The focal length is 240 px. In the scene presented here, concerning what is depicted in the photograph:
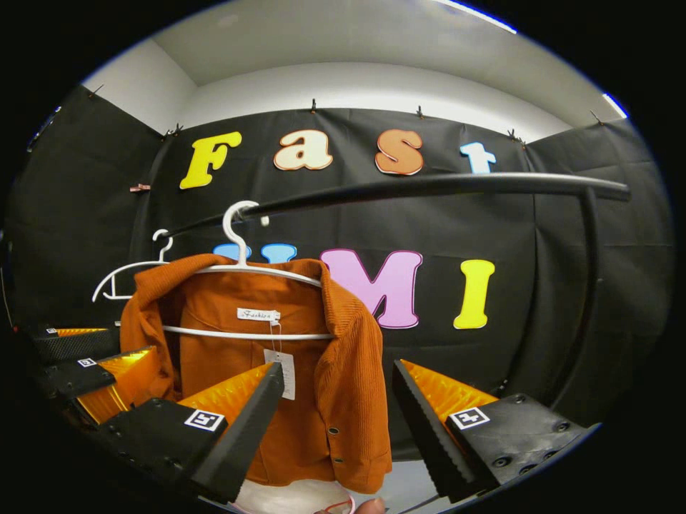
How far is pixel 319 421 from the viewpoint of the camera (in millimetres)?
293

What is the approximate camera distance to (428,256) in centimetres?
78.3

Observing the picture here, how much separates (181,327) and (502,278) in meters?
1.020

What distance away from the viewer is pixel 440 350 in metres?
0.740

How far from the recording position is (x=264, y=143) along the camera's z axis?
81.4cm

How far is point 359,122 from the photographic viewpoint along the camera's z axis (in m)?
0.856

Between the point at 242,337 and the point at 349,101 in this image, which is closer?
the point at 242,337

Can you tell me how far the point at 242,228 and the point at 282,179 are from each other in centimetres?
25.8

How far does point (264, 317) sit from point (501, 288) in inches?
35.20

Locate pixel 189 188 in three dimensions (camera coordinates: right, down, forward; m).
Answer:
(-0.651, -0.338, 0.774)

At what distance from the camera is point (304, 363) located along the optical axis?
281 millimetres

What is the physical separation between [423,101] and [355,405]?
1.490 metres

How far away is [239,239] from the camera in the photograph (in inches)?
10.94

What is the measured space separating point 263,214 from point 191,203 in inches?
30.62

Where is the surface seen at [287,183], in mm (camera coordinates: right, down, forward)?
(-207, -318, 804)

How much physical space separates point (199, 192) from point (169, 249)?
0.303m

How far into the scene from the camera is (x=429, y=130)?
860mm

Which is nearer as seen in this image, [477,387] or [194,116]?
[477,387]

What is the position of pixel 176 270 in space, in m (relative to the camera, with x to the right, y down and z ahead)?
(-0.187, 0.015, 0.206)

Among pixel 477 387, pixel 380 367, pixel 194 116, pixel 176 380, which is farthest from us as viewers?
pixel 194 116

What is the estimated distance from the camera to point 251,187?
2.583ft

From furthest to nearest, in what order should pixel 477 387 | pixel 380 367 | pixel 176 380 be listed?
1. pixel 477 387
2. pixel 380 367
3. pixel 176 380
